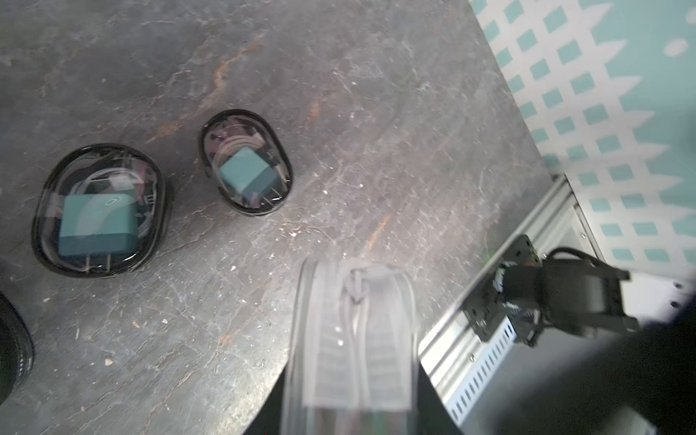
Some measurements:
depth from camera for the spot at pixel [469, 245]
40.5 centimeters
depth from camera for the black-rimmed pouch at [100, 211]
19.7 centimeters
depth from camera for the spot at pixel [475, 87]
46.5 centimeters
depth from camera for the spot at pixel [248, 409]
25.0 centimeters
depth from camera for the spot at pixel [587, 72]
44.2 centimeters
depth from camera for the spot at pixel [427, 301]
35.6 centimeters
